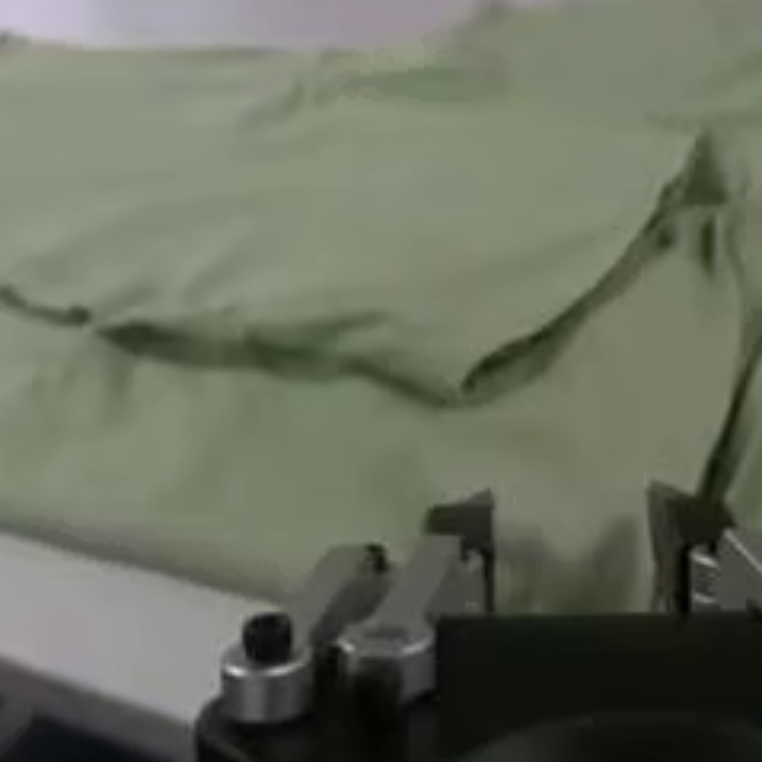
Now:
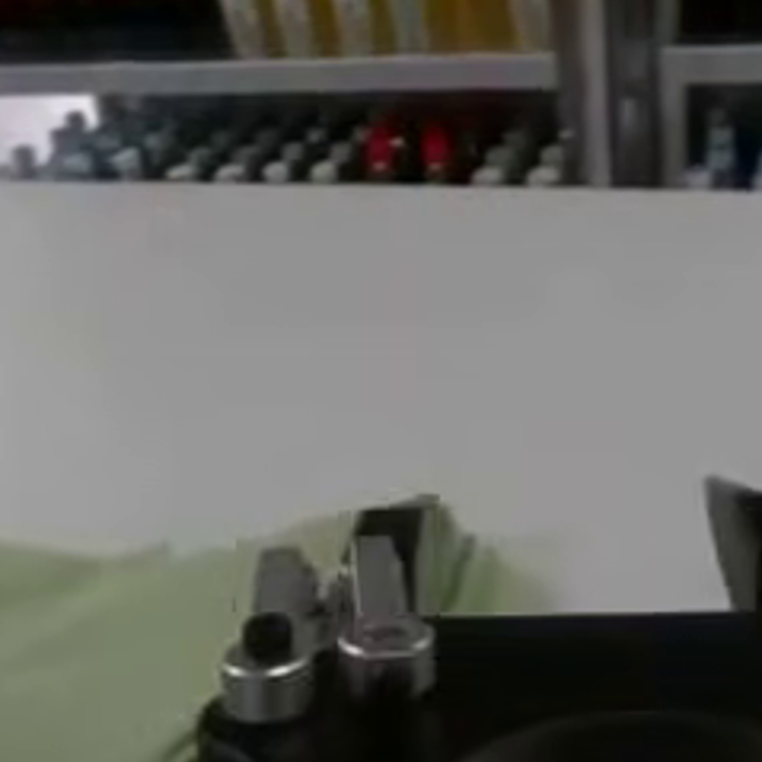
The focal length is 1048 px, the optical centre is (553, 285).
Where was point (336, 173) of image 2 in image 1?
out of view
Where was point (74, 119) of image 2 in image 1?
out of view
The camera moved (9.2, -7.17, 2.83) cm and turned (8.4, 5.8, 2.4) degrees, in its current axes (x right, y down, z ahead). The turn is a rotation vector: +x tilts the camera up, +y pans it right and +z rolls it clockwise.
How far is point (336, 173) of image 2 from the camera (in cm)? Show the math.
In image 1: out of view, so can't triangulate
Estimated depth ≈ 132.0 cm
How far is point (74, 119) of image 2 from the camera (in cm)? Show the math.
In image 1: out of view, so can't triangulate
Estimated depth ≈ 156.8 cm
